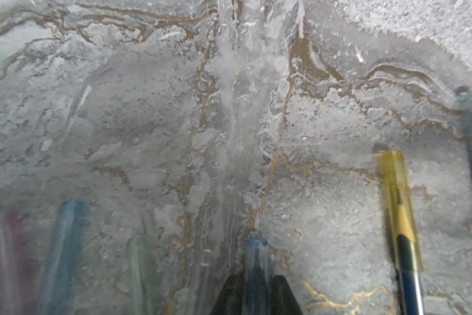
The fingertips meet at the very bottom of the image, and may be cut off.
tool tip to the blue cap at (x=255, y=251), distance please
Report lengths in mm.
15 millimetres

